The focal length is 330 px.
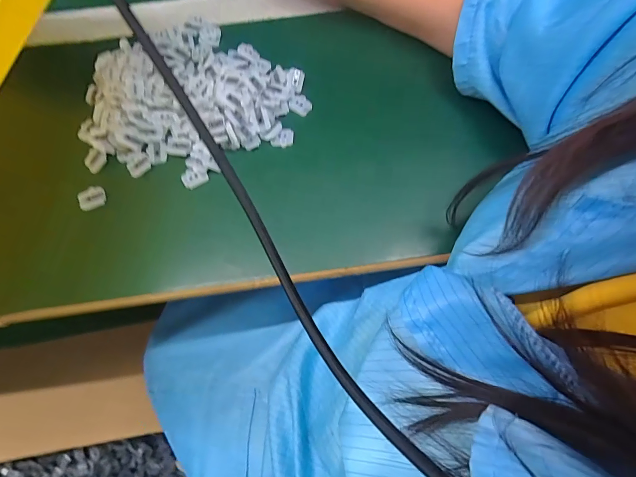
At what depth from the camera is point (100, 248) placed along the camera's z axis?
1.875 ft

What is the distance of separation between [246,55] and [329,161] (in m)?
0.19

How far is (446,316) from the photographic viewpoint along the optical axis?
160mm

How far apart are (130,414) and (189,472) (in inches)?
11.26

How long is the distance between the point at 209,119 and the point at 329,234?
1.040 ft

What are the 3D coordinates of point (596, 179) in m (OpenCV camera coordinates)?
(0.141, -0.030, 0.167)

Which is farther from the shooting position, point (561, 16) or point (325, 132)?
point (325, 132)

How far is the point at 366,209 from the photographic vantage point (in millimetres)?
542

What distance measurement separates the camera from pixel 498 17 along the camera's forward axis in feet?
0.93

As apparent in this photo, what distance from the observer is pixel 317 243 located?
0.59m

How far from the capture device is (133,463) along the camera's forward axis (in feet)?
2.21

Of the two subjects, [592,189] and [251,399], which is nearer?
[592,189]

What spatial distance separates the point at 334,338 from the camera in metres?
0.33

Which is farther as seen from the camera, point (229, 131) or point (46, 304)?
point (46, 304)

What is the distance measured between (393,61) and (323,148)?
14.6cm

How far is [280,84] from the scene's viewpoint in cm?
32.6

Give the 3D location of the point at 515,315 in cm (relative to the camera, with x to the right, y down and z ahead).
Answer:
(8.3, 3.2, 13.9)

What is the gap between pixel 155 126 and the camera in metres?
0.31

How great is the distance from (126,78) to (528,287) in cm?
38.3

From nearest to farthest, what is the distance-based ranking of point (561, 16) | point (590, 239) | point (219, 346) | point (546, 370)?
point (546, 370) → point (590, 239) → point (561, 16) → point (219, 346)

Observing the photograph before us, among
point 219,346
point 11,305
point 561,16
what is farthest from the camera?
point 11,305

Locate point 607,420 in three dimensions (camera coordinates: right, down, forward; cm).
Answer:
(9.7, 6.1, 11.1)

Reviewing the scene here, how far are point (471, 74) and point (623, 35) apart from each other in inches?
4.22
